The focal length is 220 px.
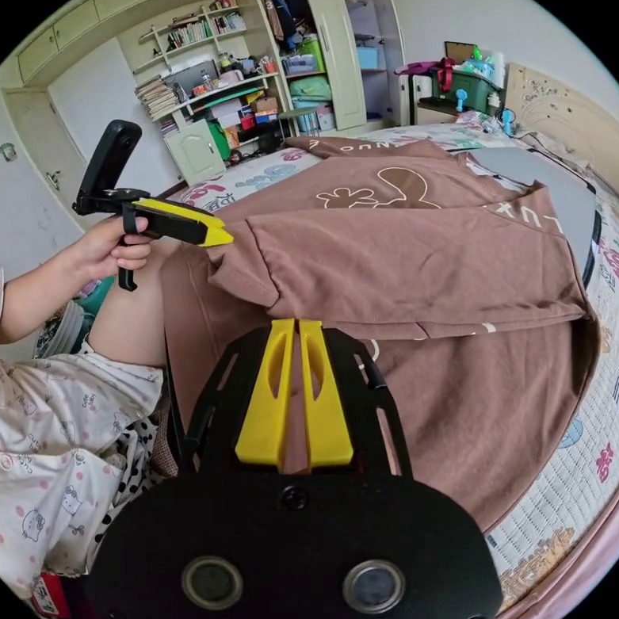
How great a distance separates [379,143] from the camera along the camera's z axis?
31.16 inches

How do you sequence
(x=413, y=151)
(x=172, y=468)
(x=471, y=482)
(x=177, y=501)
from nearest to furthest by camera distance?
(x=177, y=501) → (x=471, y=482) → (x=172, y=468) → (x=413, y=151)

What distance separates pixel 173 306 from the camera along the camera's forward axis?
398mm

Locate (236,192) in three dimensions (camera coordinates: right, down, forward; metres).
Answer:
(-0.253, -0.418, 0.719)

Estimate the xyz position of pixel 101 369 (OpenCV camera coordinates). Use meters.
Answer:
(-0.537, 0.144, 0.412)

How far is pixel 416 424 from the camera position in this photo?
8.32 inches

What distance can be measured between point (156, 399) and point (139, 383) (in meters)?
0.071

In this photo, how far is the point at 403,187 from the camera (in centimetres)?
50.5

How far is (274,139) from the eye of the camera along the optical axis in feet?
8.403

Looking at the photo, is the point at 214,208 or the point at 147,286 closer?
the point at 147,286

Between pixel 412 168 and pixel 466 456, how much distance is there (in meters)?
0.721

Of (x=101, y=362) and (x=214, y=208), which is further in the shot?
(x=214, y=208)

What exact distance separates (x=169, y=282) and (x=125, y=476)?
1.457 feet

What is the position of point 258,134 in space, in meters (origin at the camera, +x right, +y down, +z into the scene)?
(-0.711, -2.615, 2.733)

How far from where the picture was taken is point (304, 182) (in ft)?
1.990

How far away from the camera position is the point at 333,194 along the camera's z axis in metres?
0.531

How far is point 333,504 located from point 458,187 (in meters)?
0.701

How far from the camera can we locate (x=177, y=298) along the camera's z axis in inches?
16.08

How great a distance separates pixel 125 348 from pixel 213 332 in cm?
37.2

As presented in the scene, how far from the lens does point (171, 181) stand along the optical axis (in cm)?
273.7

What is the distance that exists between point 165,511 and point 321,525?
39 millimetres

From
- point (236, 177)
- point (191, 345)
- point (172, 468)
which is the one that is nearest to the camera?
point (191, 345)
